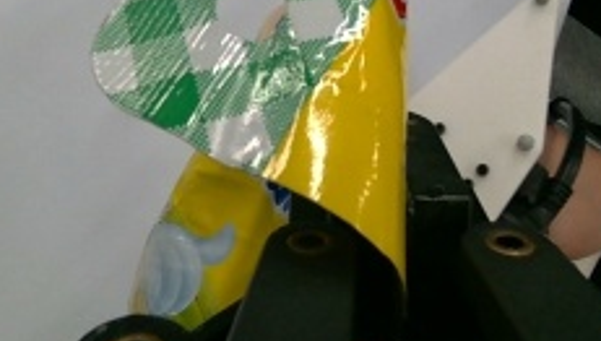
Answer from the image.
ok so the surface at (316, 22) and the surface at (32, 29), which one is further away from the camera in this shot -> the surface at (32, 29)
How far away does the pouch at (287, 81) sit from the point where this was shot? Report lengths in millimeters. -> 78 mm
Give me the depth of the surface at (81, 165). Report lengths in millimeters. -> 315 mm
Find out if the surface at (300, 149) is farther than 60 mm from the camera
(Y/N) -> Y
